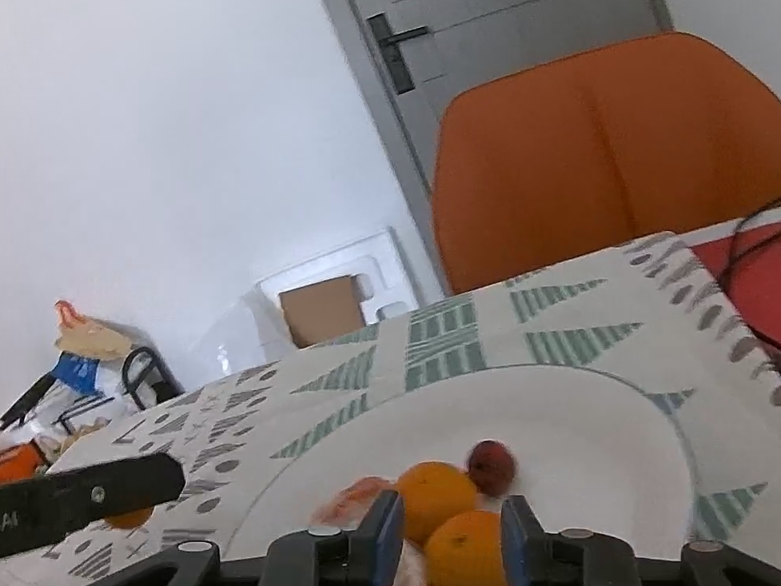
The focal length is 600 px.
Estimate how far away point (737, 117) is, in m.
0.613
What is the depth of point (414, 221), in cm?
167.4
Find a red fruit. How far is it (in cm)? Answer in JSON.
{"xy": [492, 468], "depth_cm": 26.6}
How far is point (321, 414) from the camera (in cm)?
41.3
